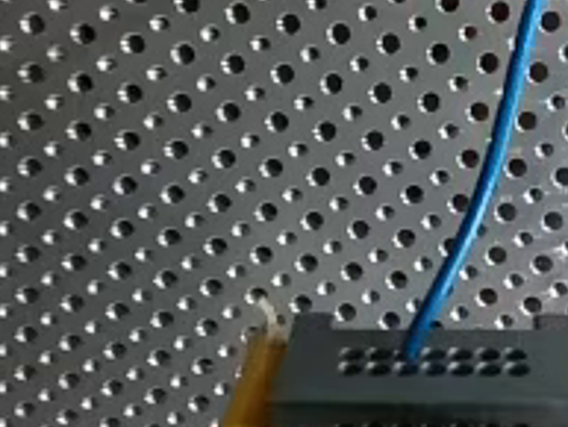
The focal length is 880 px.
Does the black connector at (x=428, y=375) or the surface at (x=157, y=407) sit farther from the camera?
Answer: surface at (x=157, y=407)
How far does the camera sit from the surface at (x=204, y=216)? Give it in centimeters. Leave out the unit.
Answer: 38.9
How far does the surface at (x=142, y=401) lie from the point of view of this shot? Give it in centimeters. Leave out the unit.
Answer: 42.7
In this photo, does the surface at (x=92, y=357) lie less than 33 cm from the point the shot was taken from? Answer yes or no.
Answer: No
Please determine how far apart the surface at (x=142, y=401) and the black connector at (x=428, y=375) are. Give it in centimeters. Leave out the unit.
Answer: 33.2
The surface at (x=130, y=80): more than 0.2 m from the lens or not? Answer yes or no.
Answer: Yes
